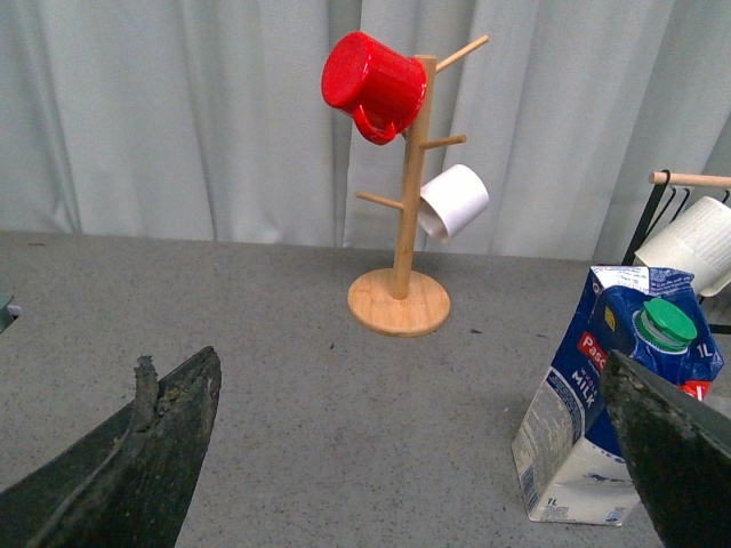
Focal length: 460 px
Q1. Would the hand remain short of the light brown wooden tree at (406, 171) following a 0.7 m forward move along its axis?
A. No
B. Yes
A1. A. No

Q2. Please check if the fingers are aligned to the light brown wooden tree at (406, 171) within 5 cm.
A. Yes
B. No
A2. B. No

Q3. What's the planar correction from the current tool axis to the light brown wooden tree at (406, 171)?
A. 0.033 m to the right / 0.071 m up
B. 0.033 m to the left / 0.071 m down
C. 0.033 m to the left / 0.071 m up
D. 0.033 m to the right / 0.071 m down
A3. D. 0.033 m to the right / 0.071 m down

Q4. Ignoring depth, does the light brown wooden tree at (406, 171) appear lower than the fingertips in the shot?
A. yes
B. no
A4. B. no

